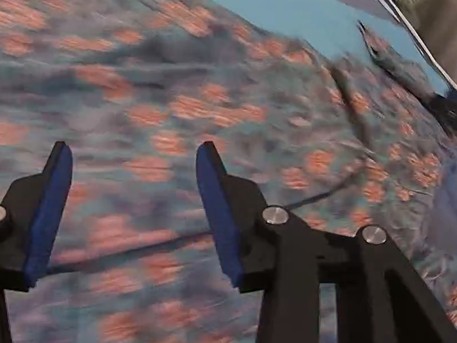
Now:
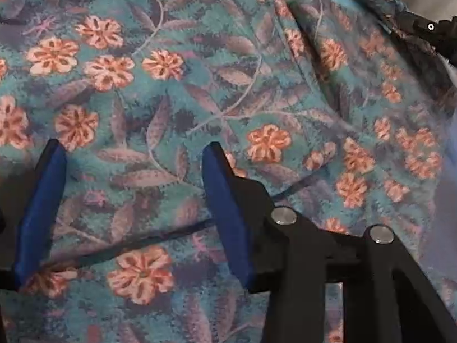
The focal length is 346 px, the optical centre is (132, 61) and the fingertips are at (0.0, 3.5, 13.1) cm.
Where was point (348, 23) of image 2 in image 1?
[373, 78]
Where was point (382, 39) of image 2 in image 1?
[402, 90]
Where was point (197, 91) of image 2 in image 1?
[276, 130]
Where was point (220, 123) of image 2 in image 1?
[290, 149]
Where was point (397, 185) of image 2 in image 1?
[405, 190]
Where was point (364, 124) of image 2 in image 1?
[381, 149]
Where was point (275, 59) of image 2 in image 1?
[322, 108]
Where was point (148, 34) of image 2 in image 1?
[242, 94]
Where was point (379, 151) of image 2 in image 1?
[391, 167]
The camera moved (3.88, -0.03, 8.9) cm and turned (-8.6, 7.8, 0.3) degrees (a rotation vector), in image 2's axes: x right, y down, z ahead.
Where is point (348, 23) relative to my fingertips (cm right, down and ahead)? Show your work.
Match in image 1: (373, 78)
Lens distortion: too large to triangulate
Estimated depth: about 22.2 cm
Right of the camera: about 16.3 cm
Down from the camera: about -2.8 cm
Offset = (right, down, depth) - fingertips = (16.3, -2.8, 22.2) - (0.0, 3.5, 13.1) = (16.3, -6.3, 9.1) cm
Between the fingers? no
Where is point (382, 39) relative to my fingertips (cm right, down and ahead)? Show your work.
Match in image 1: (402, 90)
Lens distortion: too large to triangulate
Estimated depth: about 24.1 cm
Right of the camera: about 21.6 cm
Down from the camera: about -1.9 cm
Offset = (right, down, depth) - fingertips = (21.6, -1.9, 24.1) - (0.0, 3.5, 13.1) = (21.6, -5.4, 11.0) cm
Between the fingers? no
